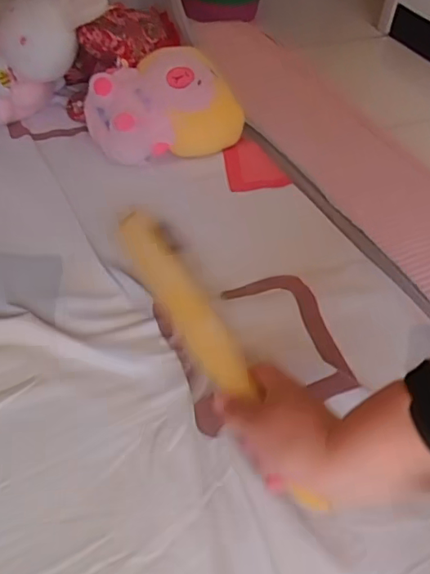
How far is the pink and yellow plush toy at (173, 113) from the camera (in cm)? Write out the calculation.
Endpoints: (83, 109), (242, 110)
Real size ~ 23.1 cm
Apparent size = sqrt((242 - 83)**2 + (110 - 109)**2) = 159 px
Focal length ~ 520 px
Distance = focal length * real size / apparent size = 520 * 23.1 / 159 = 75.5 cm
